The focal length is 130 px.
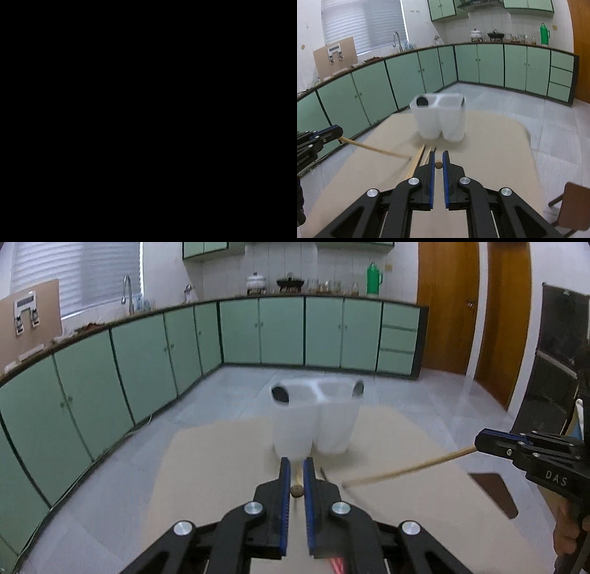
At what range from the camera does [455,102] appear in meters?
0.374

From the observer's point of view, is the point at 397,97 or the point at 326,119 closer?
the point at 326,119

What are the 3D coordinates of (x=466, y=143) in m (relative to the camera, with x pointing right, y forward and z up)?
(0.067, 0.384, -0.070)

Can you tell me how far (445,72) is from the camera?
224.8 centimetres

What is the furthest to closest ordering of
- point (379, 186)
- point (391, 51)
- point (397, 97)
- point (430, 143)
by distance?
point (391, 51) → point (397, 97) → point (430, 143) → point (379, 186)

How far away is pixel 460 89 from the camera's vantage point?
223.8 cm

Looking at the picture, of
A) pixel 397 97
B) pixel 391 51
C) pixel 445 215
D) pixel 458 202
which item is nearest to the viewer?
pixel 458 202

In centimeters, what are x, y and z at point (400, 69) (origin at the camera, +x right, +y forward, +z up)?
(-54.0, 158.1, 64.1)

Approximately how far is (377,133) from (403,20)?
7.670 feet

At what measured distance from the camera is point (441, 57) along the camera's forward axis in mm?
2061

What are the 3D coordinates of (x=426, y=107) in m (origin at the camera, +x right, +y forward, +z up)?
(-0.045, 0.341, 0.029)

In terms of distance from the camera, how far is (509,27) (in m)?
1.795

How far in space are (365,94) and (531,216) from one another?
5.327ft

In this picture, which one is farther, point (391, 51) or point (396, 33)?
point (391, 51)

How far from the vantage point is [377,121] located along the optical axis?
1.532m

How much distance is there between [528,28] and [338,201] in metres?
2.868

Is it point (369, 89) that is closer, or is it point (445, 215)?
point (445, 215)

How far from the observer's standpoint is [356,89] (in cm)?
123.0

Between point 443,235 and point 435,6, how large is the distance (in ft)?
10.197

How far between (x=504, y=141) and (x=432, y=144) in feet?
0.711

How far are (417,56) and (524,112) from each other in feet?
5.112

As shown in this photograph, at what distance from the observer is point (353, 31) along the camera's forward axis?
1.327 metres

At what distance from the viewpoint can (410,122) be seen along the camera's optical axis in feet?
1.722
